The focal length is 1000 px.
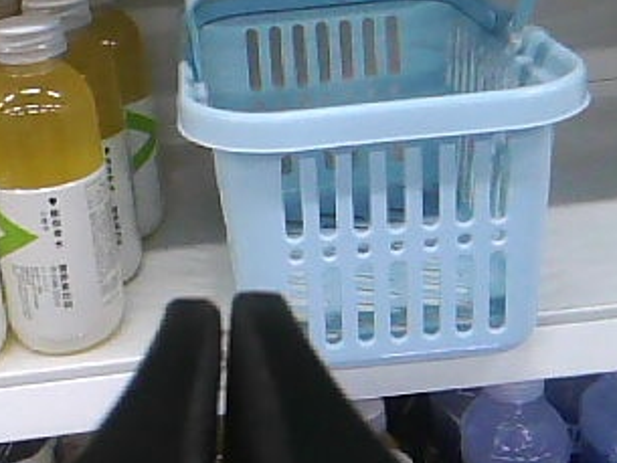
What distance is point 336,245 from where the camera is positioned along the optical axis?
1.612 ft

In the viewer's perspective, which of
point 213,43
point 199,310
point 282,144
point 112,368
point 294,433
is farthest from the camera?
point 213,43

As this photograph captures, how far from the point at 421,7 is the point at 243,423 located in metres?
0.612

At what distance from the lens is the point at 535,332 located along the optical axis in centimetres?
57.1

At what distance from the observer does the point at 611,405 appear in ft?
2.328

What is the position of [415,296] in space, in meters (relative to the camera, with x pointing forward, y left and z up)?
(0.512, -0.053, -0.032)

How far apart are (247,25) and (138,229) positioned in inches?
6.51

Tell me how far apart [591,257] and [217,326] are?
1.835 feet

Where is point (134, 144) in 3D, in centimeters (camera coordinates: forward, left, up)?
(64.2, 11.3, 5.6)

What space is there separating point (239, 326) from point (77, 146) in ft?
1.400

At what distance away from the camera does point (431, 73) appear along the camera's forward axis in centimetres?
69.3

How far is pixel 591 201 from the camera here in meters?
0.711

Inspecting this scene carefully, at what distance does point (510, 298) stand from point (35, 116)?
0.850ft

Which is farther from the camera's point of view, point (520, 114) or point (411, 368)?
point (411, 368)

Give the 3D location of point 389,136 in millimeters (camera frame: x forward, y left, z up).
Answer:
(450, -36, 42)

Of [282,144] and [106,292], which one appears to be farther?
[106,292]

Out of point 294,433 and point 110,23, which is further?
point 110,23

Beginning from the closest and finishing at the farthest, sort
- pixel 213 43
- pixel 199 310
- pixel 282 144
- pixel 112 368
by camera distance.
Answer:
pixel 199 310 < pixel 282 144 < pixel 112 368 < pixel 213 43

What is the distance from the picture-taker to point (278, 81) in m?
0.709

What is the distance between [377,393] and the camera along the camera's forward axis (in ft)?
1.840

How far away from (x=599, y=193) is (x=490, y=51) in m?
0.172

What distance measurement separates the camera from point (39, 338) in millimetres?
548

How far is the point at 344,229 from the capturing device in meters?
0.487
